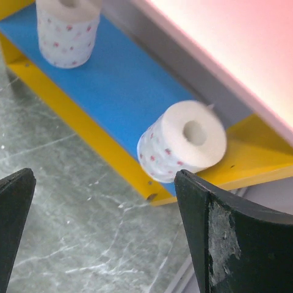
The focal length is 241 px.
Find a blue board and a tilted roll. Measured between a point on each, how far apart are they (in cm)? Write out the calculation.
Blue board: pixel (121, 85), depth: about 48.8 cm
Tilted roll: pixel (182, 149), depth: about 34.4 cm
Offset across the image: about 15.2 cm
Depth offset = 48.8 - 34.4 = 14.4 cm
Total distance = sqrt(offset across the image^2 + depth offset^2) = sqrt(15.2^2 + 14.4^2) = 20.9 cm
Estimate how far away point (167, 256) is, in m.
0.545
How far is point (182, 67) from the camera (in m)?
0.599
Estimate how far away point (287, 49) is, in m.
0.234
